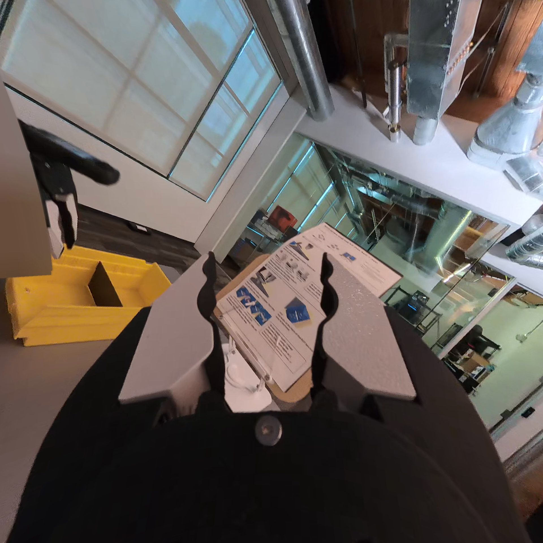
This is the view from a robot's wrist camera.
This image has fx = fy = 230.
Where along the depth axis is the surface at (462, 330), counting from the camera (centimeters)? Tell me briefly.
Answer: The surface at (462, 330) appears at a camera distance of 319 centimetres.
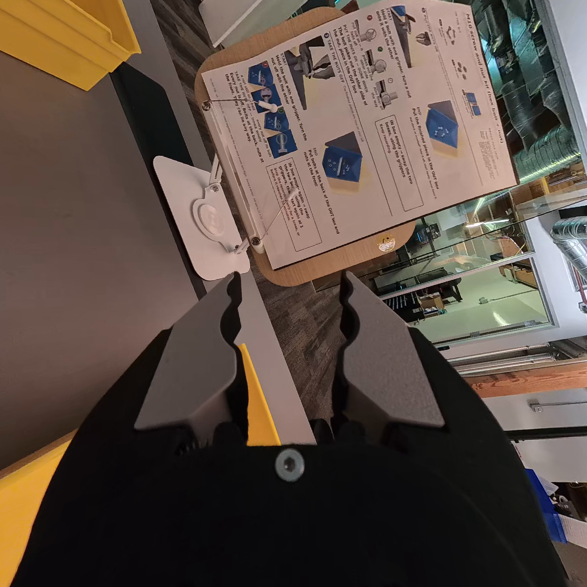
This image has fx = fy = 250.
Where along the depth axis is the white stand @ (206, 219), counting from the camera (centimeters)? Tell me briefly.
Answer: The white stand @ (206, 219) appears at a camera distance of 46 centimetres.
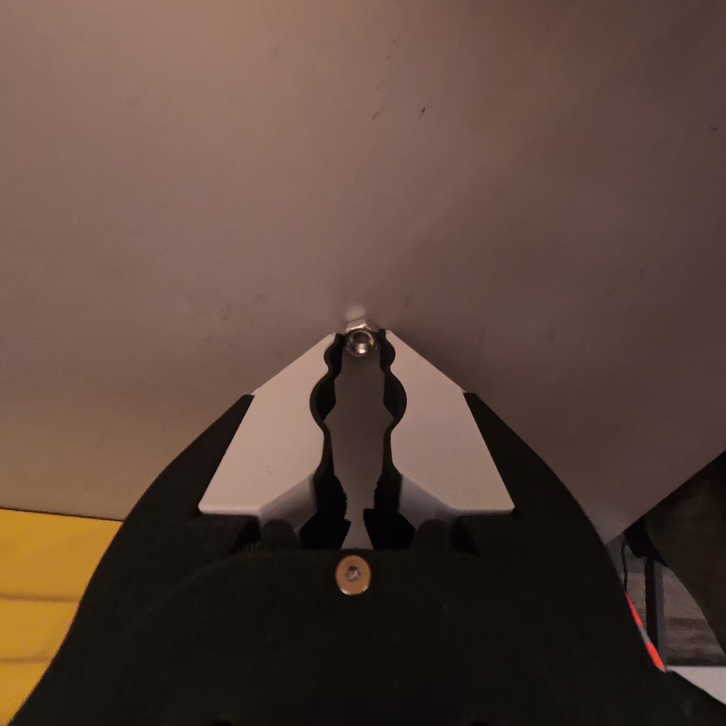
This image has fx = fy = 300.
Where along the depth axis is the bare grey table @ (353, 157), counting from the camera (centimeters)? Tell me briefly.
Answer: The bare grey table @ (353, 157) appears at a camera distance of 12 centimetres.
